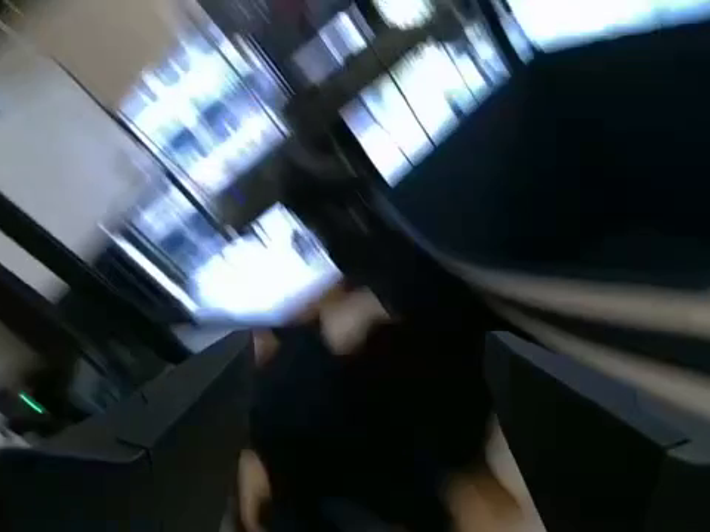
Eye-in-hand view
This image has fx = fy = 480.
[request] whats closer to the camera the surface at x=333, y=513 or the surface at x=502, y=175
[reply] The surface at x=333, y=513
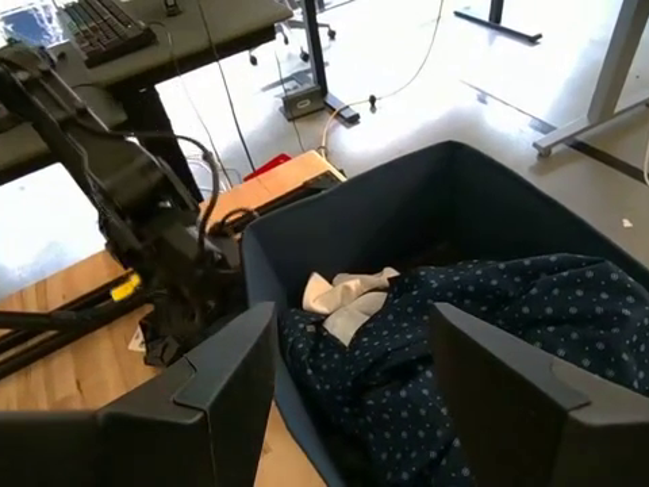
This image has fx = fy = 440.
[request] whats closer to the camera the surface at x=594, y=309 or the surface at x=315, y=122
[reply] The surface at x=594, y=309
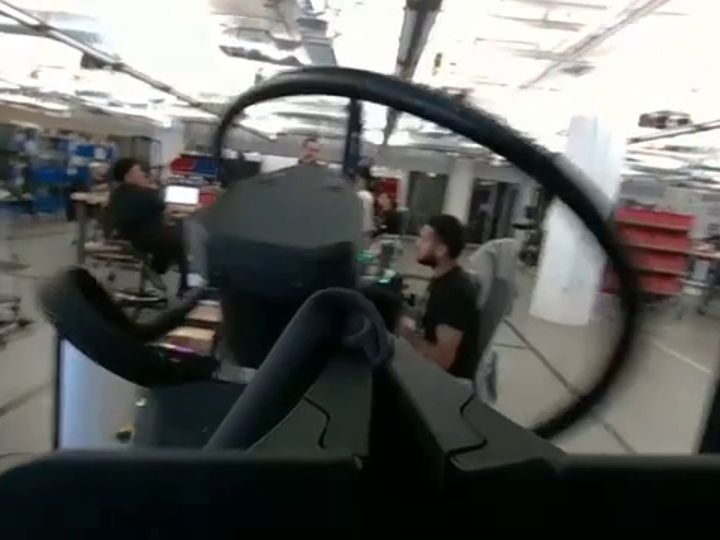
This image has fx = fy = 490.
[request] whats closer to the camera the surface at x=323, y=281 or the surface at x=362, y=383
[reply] The surface at x=362, y=383
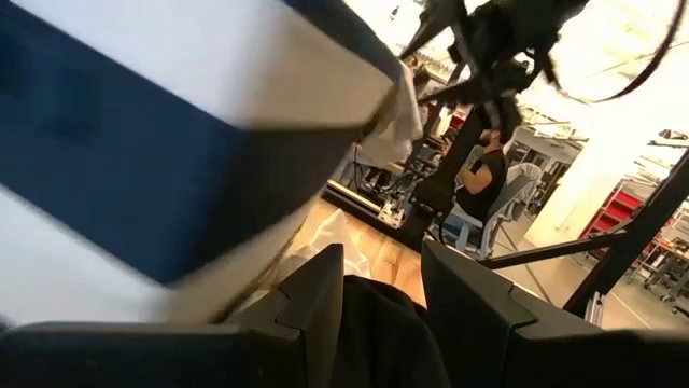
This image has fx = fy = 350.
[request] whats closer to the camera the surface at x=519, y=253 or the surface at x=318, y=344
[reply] The surface at x=318, y=344
